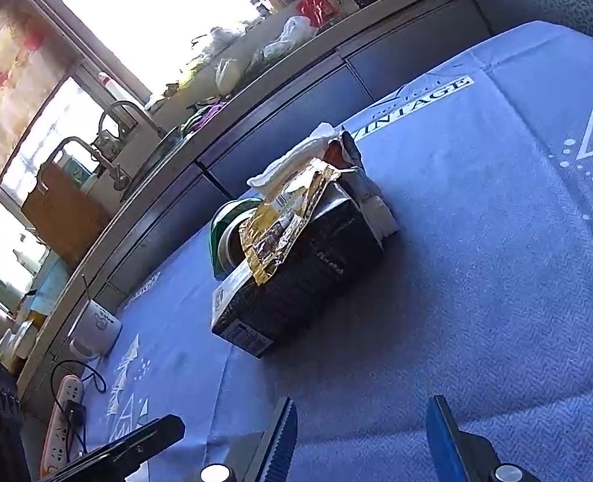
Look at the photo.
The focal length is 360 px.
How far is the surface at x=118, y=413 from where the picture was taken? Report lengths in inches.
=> around 15.6 inches
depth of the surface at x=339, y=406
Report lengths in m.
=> around 0.173 metres
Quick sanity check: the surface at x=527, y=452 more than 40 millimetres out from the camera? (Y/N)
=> Y
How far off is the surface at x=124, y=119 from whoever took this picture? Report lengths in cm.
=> around 123.8 centimetres
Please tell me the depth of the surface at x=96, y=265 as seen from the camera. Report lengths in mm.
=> around 818 millimetres
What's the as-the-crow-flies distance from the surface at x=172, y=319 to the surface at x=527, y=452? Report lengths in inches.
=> around 16.4 inches
